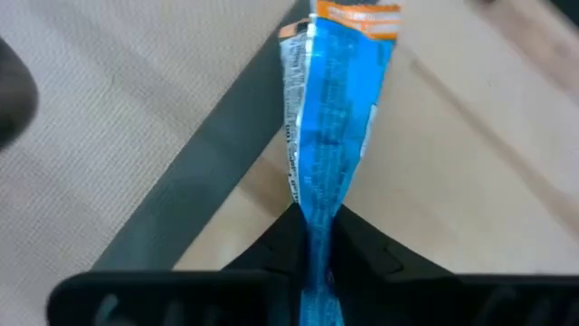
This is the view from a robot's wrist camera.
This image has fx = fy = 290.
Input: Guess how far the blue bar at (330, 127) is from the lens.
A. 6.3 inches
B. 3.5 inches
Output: B. 3.5 inches
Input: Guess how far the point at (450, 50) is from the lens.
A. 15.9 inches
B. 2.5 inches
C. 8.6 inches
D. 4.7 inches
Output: D. 4.7 inches
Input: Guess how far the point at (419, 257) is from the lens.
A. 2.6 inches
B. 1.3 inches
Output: A. 2.6 inches
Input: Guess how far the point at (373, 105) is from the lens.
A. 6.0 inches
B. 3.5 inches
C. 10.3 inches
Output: B. 3.5 inches
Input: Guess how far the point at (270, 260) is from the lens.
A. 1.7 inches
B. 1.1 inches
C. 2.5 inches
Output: C. 2.5 inches
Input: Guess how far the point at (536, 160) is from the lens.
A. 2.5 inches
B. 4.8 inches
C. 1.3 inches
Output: B. 4.8 inches
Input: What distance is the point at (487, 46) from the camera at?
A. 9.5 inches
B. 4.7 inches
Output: B. 4.7 inches
